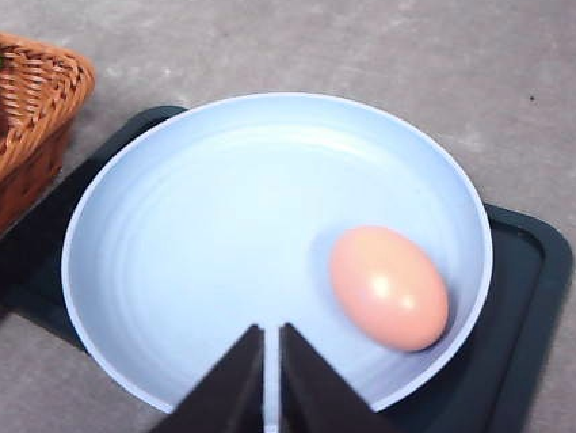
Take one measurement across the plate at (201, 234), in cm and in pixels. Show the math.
Physical span ≈ 19.0 cm
Opposite edges: (68, 307), (484, 212)
Span in the image = √((484 − 68)² + (307 − 212)²) = 427 px
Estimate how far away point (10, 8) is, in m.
0.520
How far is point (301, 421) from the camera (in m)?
0.086
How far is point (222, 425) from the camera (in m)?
0.082
